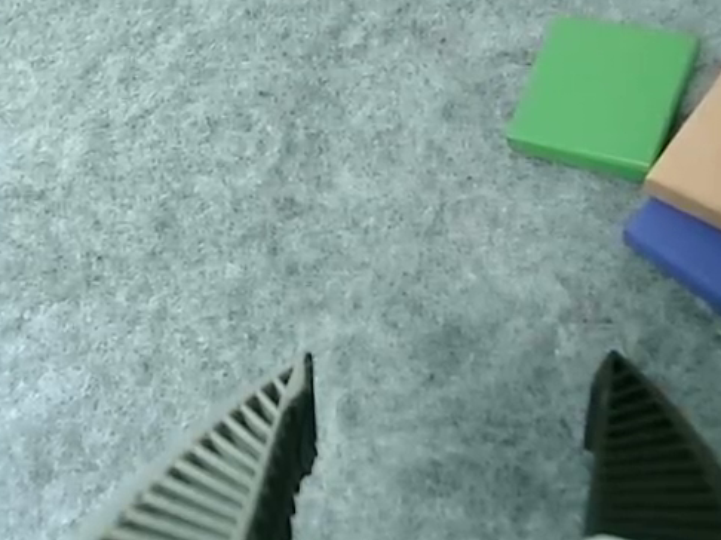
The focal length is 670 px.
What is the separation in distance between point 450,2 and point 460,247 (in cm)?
7.7

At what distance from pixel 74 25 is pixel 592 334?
0.206 metres

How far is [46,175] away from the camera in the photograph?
0.221 metres

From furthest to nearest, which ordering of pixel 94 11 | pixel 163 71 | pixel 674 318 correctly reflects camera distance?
pixel 94 11 → pixel 163 71 → pixel 674 318

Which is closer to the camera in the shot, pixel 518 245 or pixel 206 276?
pixel 518 245

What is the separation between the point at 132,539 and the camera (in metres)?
0.082

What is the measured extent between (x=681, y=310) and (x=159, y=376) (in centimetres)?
13.2

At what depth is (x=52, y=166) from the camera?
8.74 inches

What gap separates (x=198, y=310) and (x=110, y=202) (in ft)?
0.166

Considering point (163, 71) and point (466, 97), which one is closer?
point (466, 97)

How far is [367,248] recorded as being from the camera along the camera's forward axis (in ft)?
0.575

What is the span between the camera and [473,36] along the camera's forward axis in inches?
7.38

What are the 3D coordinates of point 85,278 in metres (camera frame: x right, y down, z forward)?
(-0.082, 0.002, 0.203)

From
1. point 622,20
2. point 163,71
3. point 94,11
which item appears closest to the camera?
point 622,20

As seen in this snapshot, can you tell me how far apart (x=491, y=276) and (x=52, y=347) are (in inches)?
5.07

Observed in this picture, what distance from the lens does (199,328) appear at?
18.5 centimetres

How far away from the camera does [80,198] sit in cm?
21.4

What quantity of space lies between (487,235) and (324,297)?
4.5cm

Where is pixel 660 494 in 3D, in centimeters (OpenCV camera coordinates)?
(3.8, 2.8, 8.4)

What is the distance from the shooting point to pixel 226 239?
191 millimetres

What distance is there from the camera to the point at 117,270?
0.200 metres

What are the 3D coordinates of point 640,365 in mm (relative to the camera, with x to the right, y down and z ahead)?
(61, 21, 144)
